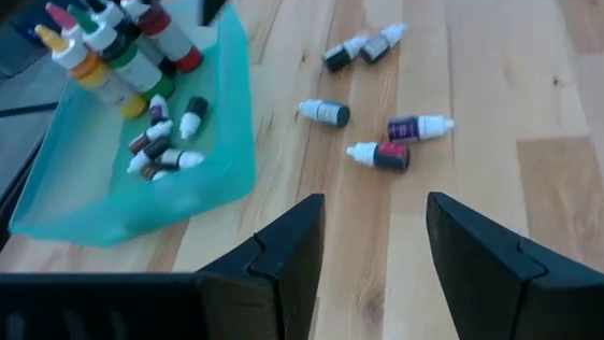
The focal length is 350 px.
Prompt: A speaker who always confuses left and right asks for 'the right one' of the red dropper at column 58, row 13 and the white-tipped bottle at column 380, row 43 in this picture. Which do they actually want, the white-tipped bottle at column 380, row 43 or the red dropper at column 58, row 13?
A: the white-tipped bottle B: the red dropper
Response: B: the red dropper

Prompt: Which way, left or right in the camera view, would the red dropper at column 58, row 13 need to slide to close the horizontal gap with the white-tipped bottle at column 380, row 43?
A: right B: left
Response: A: right

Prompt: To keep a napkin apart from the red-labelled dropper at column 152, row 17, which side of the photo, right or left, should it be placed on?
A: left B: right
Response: B: right

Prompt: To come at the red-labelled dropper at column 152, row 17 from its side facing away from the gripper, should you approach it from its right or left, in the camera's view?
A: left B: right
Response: A: left

